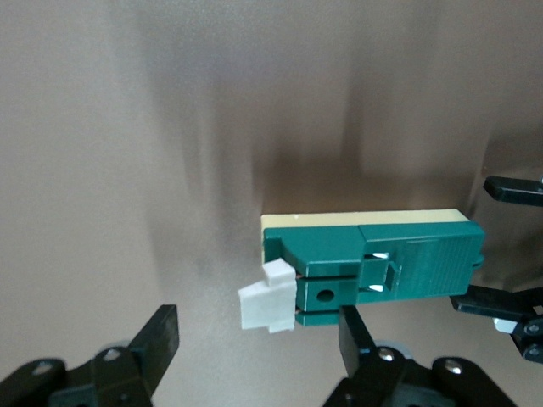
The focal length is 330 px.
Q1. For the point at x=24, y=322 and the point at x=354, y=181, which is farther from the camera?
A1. The point at x=24, y=322

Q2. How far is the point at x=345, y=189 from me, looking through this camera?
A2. 7.4 inches

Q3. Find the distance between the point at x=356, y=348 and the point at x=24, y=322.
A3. 8.6 inches

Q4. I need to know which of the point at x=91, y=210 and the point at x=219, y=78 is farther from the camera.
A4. The point at x=91, y=210

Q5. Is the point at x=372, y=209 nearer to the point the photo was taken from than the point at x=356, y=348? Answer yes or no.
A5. No

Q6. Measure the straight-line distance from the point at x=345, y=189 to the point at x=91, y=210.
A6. 5.7 inches

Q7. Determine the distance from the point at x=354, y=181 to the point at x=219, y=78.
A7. 3.6 inches

